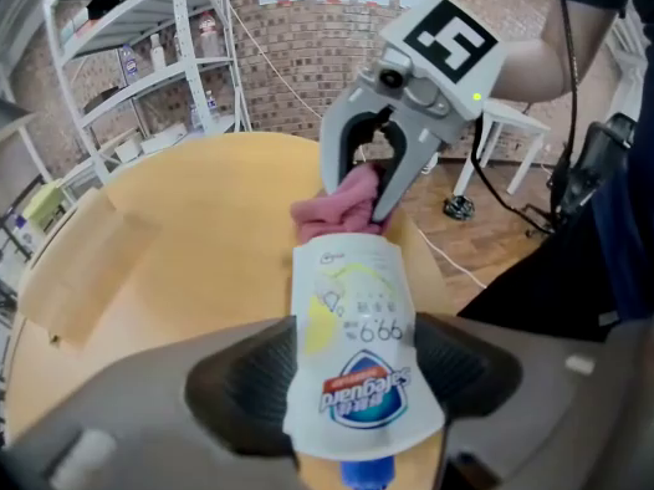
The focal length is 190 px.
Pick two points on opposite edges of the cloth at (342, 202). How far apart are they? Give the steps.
True size: about 6.5 cm
Edges: (289, 209), (377, 198)
Apparent size = sqrt((377 - 289)^2 + (209 - 198)^2) = 89 px
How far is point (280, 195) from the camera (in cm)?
27.5
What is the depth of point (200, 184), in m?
0.299
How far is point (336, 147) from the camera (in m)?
0.138
